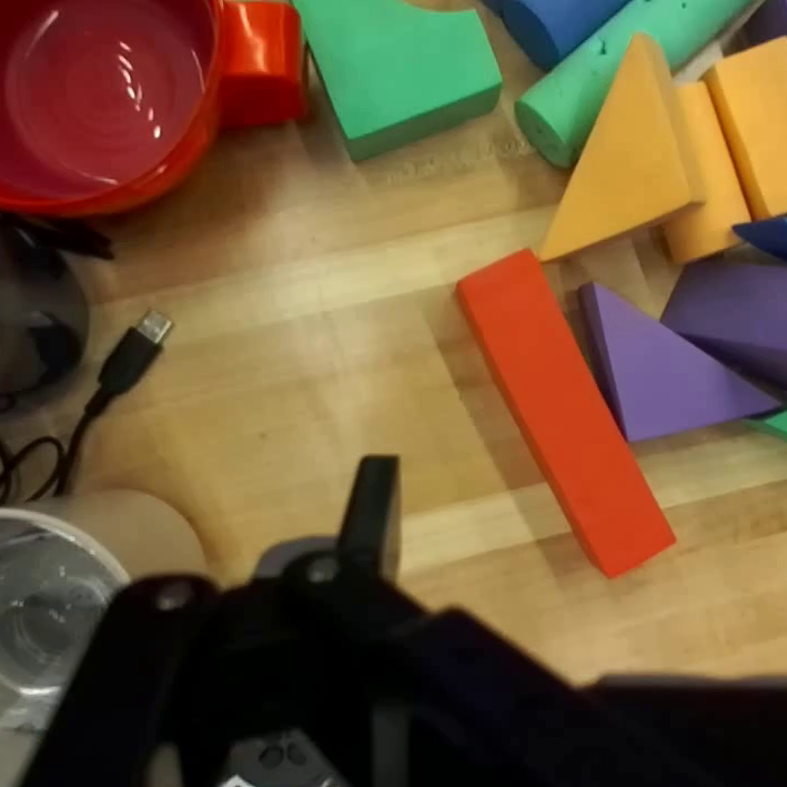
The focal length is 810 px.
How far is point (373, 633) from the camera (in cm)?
9.7
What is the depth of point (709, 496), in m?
0.404
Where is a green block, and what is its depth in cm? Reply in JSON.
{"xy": [403, 71], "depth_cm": 35.7}
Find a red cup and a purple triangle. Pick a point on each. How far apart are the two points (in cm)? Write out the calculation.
Red cup: pixel (97, 100), depth ≈ 37.6 cm
Purple triangle: pixel (680, 383), depth ≈ 36.7 cm
Difference in the image plane ≈ 29.7 cm
Depth difference = 37.6 - 36.7 = 0.9 cm
Distance = √(difference in the image plane² + depth difference²) = √(29.7² + 0.9²) = 29.7 cm
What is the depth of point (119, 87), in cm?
37.6
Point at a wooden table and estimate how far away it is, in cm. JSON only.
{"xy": [296, 345], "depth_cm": 39.3}
